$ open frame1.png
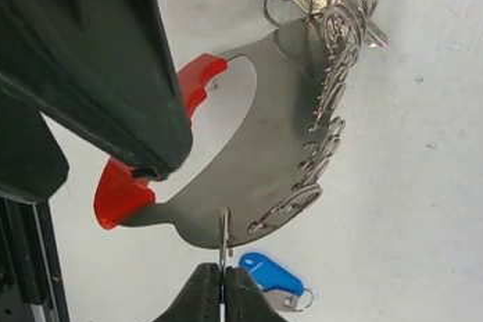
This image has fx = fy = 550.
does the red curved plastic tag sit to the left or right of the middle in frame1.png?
Left.
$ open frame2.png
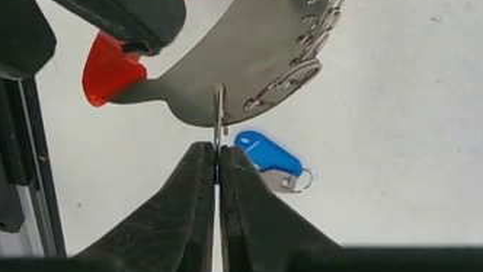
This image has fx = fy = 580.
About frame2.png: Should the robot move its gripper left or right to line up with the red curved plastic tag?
Left.
